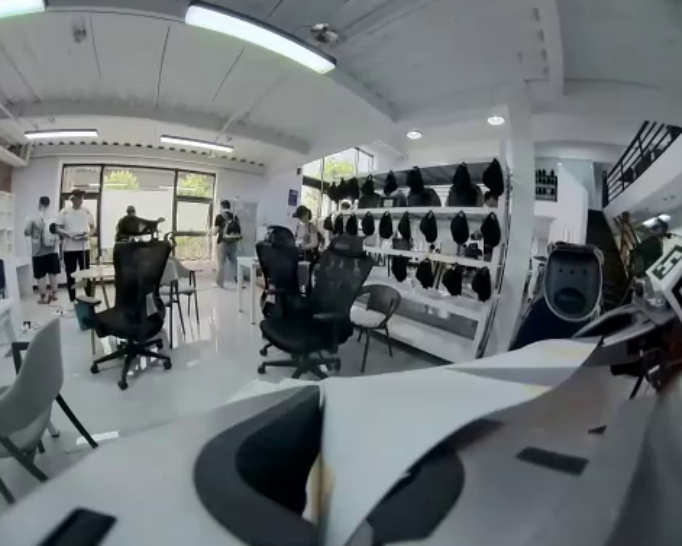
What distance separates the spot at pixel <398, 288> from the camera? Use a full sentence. The spot at pixel <398, 288> sits 213.1 cm from the camera.
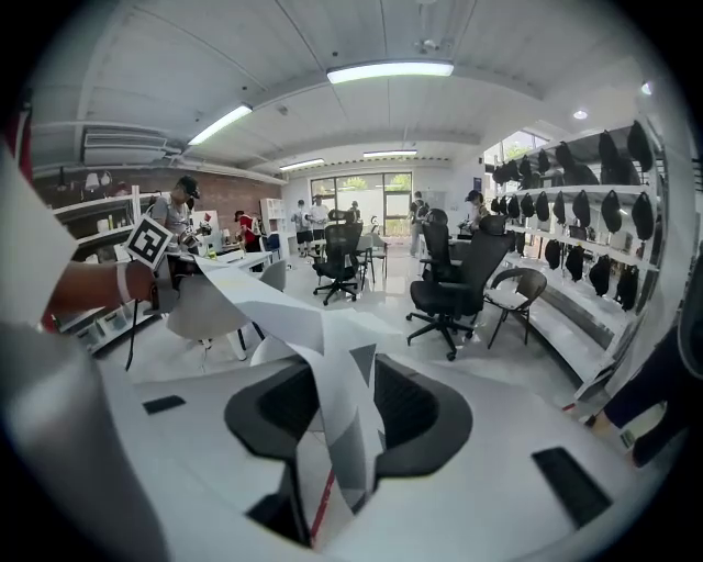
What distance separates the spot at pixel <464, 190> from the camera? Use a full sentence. The spot at pixel <464, 190> sits 403.4 cm from the camera.
